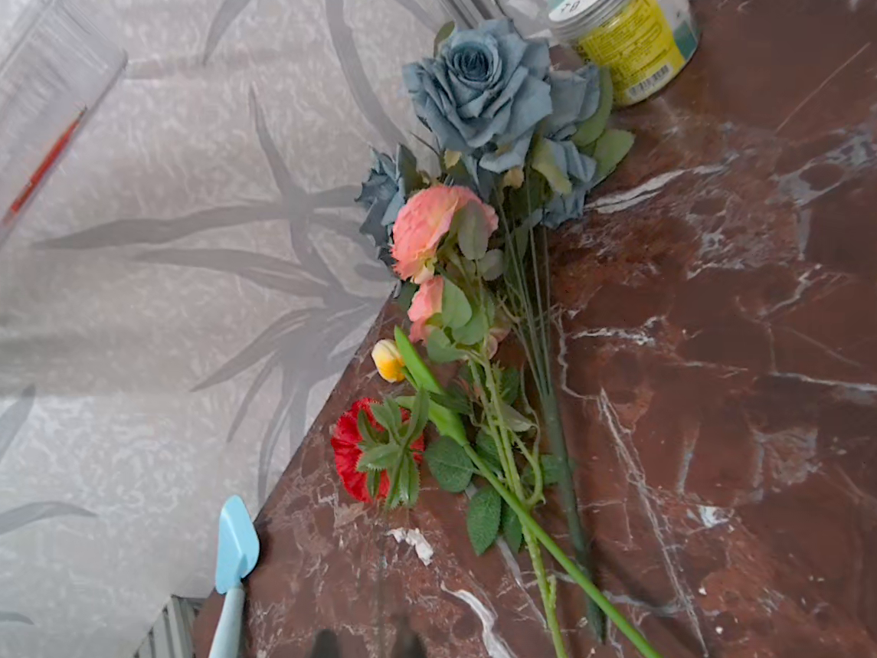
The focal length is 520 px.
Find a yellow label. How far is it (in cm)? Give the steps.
Location: (626, 21)
Edge pixels: (614, 17), (659, 86)
Span in the image = sqrt((659 - 614)^2 + (86 - 17)^2) = 82 px
Real span ≈ 6.3 cm
Depth = focal length * real span / span in the image = 520 * 6.3 / 82 = 40.0 cm
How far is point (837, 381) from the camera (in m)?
0.234
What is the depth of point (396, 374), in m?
0.463
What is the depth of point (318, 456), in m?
0.527
